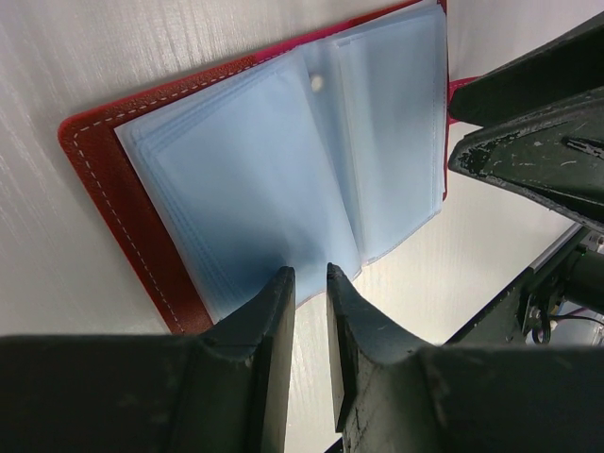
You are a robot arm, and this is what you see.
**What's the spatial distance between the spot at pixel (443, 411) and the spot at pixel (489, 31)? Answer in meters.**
0.214

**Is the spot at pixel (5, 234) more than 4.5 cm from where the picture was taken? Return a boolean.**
true

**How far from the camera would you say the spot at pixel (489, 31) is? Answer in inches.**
7.4

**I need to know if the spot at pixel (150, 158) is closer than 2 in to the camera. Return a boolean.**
false

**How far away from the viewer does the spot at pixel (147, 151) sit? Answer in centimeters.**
9.9

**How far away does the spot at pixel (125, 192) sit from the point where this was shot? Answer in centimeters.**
10.1

